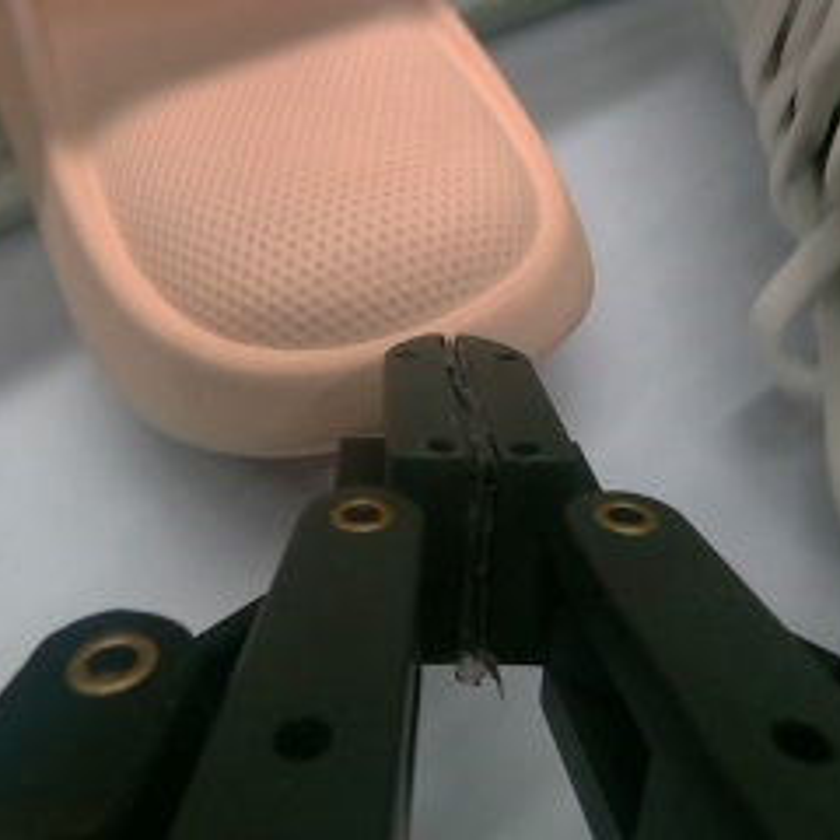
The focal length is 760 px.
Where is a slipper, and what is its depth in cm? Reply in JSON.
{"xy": [302, 208], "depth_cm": 12.7}
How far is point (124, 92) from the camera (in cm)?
14.4
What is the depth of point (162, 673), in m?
0.060
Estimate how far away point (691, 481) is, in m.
0.139
